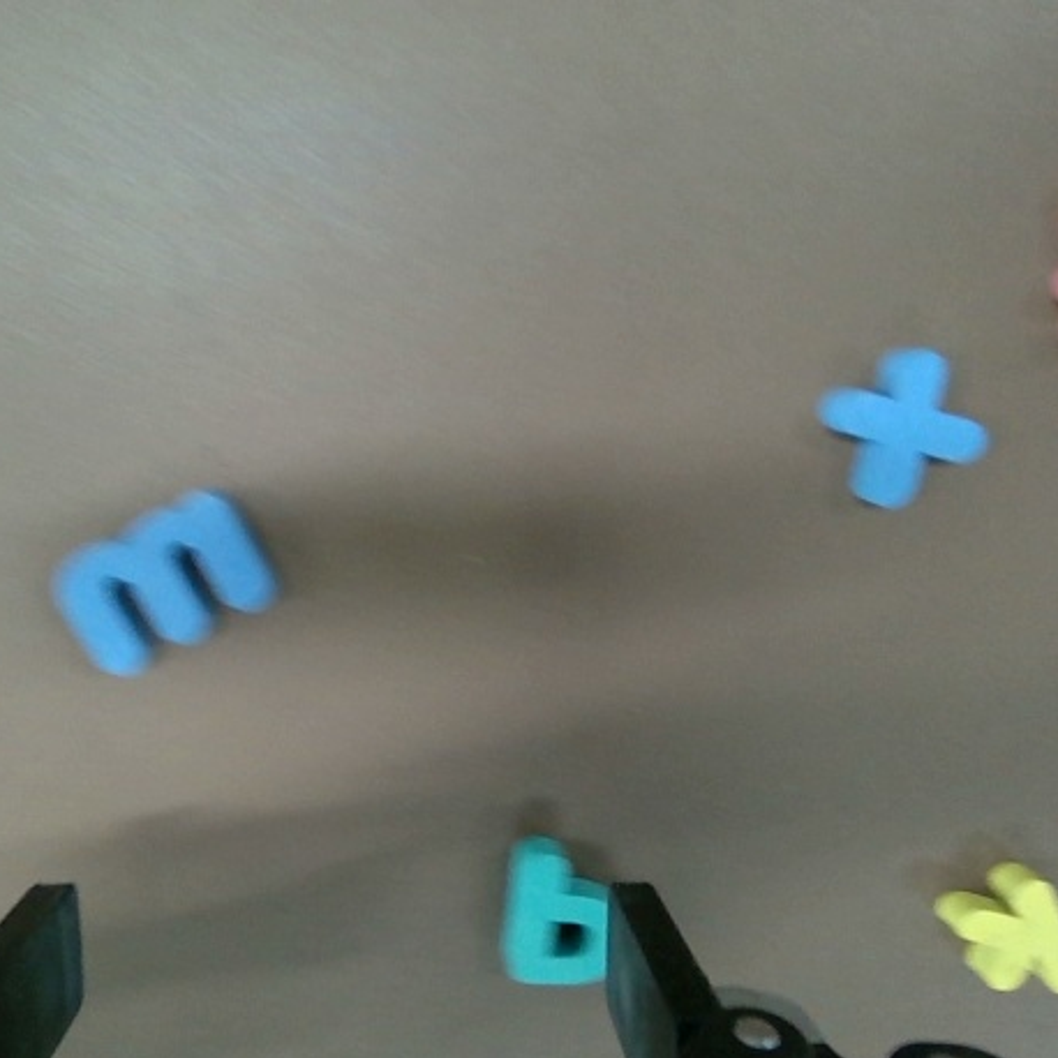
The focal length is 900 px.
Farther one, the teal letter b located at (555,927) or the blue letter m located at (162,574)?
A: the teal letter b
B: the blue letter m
A
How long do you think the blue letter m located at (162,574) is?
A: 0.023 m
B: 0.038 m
B
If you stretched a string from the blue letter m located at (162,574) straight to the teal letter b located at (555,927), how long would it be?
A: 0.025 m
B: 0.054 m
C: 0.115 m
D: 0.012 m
C
